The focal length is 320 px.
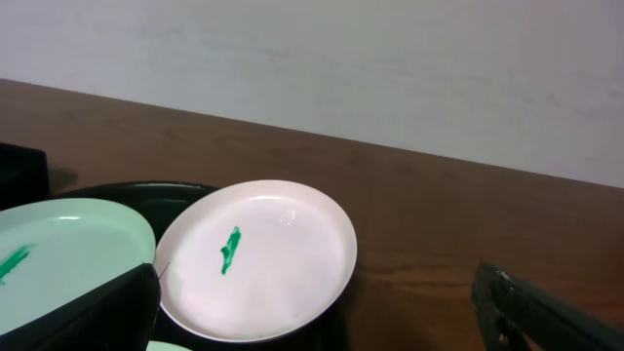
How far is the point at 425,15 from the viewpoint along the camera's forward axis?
49.3 cm

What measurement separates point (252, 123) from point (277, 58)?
13.7 centimetres

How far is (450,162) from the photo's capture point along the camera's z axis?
0.588 metres

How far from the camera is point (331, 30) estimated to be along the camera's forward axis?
523 millimetres

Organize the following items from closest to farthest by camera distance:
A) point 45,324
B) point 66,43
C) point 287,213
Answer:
point 45,324 < point 287,213 < point 66,43

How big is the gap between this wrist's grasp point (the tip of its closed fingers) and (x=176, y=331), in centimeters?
20.0

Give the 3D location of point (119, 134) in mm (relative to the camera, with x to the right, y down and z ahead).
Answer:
(-316, -67, 523)

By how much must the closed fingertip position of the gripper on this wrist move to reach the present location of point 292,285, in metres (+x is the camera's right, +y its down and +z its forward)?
(-0.014, 0.063, 0.183)

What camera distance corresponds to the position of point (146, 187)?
1.209ft

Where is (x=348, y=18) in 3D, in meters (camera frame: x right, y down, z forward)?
(0.064, -0.253, 0.511)

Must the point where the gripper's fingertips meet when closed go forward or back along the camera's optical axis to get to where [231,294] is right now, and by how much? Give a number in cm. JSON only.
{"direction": "forward", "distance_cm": 17.6}

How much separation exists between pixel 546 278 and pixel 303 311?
0.289m

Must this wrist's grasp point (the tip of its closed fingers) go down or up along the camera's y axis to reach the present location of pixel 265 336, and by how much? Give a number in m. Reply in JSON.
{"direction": "down", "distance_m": 0.079}

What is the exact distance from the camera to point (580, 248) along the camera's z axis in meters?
0.409

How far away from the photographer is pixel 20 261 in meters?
0.277

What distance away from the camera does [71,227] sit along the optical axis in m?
0.316

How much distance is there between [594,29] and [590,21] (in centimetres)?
1.4

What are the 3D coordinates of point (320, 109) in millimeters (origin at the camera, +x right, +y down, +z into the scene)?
(21, -121, 595)

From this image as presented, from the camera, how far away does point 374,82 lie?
55.4 centimetres

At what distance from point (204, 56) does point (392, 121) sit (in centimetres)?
36.7

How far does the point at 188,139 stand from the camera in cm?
53.6

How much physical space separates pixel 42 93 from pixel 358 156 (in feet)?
2.108

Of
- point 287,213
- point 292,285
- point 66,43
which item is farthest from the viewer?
point 66,43

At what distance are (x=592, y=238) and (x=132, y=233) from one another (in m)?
0.582

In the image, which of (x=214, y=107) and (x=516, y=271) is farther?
(x=214, y=107)

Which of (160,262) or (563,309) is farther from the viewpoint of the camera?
(160,262)

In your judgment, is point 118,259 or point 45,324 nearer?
point 45,324
